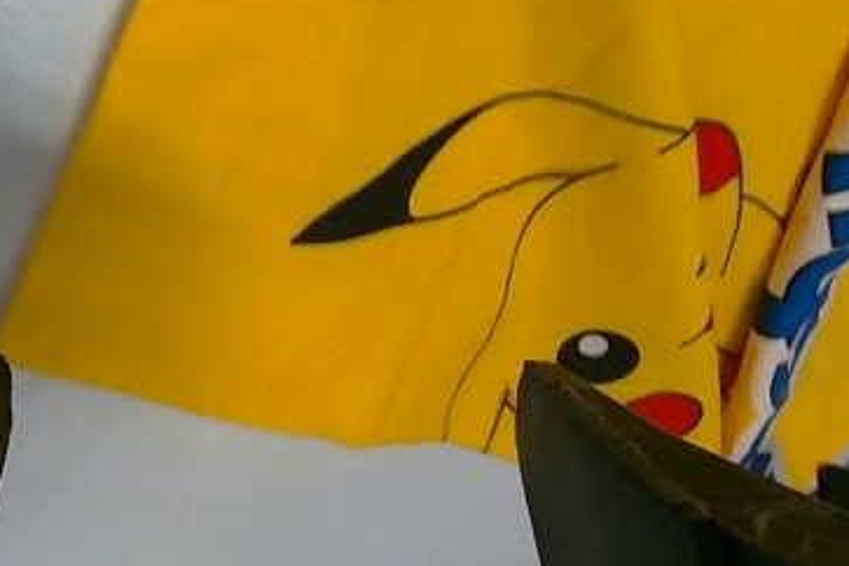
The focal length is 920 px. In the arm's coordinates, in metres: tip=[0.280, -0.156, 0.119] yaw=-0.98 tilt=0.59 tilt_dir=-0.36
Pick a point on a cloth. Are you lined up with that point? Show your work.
Cloth: at (473, 90)
Going straight down, the gripper lands at: (68, 145)
Error right in the image ≈ 0.119 m
Error up in the image ≈ -0.004 m
Image right, in the arm's axes = (cos(yaw), sin(yaw)) = (cos(-0.98), sin(-0.98)) = (0.557, -0.830)
Image up, in the arm's axes = (-sin(yaw), cos(yaw)) = (0.830, 0.557)
Move = error right * image right + error up * image up = 0.119 * (0.557, -0.830) + (-0.004) * (0.830, 0.557) = (0.063, -0.101) m
New position = tip + move = (0.280, -0.156) + (0.063, -0.101) = (0.343, -0.257) m
Length of the move = sqrt(0.063^2 + (-0.101)^2) = 0.119 m
Lined up (within 0.02 m)? 0.119 >= 0.02, so no
